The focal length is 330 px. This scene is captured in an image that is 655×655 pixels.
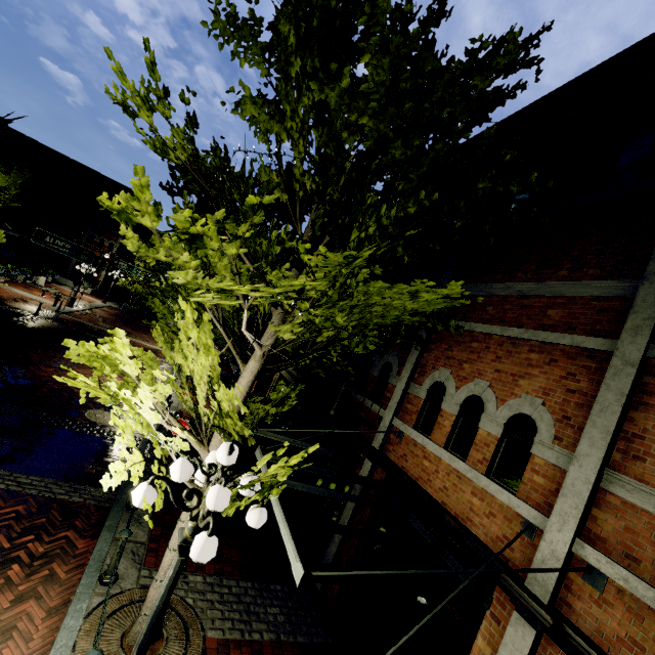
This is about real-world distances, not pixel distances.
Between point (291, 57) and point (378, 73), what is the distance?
1.11m

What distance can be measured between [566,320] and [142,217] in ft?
20.7

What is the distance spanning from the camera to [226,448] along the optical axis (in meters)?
3.60

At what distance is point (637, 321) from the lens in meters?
4.16

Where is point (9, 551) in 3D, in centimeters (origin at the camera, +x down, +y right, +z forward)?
(376, -534, 550)

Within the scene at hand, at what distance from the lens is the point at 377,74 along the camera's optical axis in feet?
11.1

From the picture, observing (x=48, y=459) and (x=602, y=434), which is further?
(x=48, y=459)

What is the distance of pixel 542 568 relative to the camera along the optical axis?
12.1 ft

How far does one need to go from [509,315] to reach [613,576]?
387 cm

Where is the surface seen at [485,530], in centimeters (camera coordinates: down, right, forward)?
(304, 237, 491)

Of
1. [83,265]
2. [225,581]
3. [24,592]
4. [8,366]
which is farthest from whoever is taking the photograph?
[83,265]

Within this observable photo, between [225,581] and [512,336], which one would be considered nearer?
[512,336]

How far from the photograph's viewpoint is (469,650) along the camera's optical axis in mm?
4727

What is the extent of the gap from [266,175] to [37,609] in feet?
24.2

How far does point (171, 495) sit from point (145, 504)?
0.83 feet

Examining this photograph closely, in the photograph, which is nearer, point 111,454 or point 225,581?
point 225,581

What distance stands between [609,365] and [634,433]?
84 centimetres

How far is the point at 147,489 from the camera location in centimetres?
336

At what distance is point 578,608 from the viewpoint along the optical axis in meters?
3.69

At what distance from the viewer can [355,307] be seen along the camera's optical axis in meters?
4.21

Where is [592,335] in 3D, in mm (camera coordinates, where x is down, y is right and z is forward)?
(110, 3799, 4703)

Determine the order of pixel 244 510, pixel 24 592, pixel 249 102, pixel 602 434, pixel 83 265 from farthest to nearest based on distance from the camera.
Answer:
1. pixel 83 265
2. pixel 244 510
3. pixel 24 592
4. pixel 249 102
5. pixel 602 434

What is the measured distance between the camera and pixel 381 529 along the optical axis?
709 centimetres
